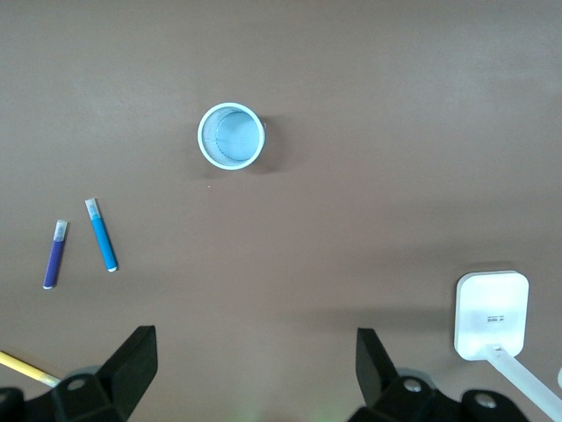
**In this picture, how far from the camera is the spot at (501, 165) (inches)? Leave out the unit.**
22.1

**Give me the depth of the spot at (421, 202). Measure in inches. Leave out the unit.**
22.6

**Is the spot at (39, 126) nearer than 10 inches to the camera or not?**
No

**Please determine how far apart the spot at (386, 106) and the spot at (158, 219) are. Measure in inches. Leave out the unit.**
16.8

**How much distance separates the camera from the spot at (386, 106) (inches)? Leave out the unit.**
21.5

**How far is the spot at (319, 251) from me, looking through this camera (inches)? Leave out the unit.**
23.4

